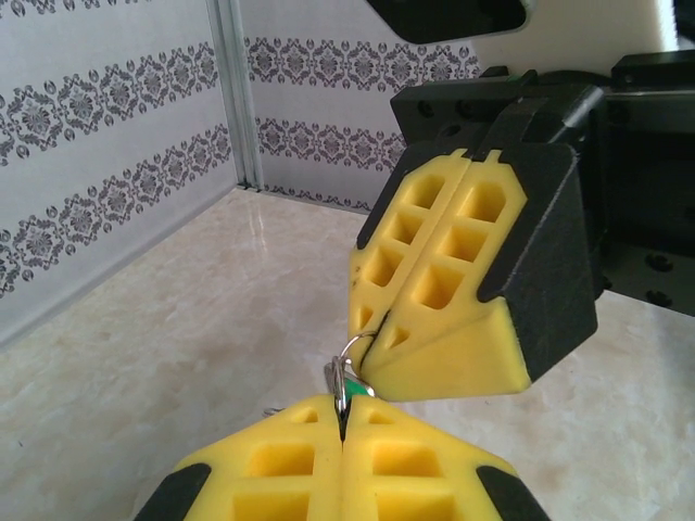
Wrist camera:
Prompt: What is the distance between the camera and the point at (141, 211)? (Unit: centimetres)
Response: 64.7

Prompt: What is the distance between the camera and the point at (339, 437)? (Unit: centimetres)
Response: 7.3

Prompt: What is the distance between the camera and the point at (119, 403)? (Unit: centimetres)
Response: 40.8

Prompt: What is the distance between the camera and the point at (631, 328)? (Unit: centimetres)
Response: 46.7

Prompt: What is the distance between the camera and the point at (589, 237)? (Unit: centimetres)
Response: 11.5

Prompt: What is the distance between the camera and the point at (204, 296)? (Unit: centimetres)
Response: 53.4

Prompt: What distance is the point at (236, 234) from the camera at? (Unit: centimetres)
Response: 65.0

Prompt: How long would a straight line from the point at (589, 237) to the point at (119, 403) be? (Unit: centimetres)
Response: 42.9

